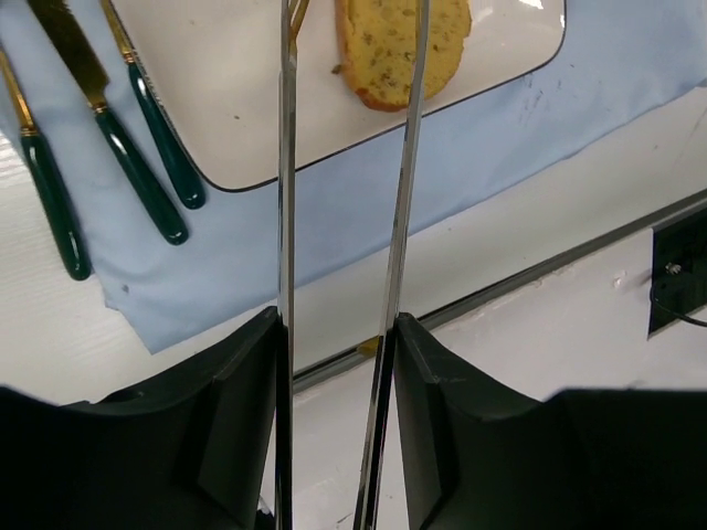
- Let me know whether pixel <348, 211> is farther from the camera than 0.5 metres. Return a boolean.
- False
- Estimate the distance between the camera and pixel <496, 130>. A rough figure will do.
- 0.31 metres
- Which has more distance from the camera: pixel <202, 457> or pixel <689, 73>?
- Pixel <689, 73>
- Which sits closer to the camera, pixel <206, 399> or pixel <621, 135>, in this frame?
- Pixel <206, 399>
- What distance is there between pixel <689, 73> and pixel <206, 399>? A rough figure will do.
- 0.43 metres
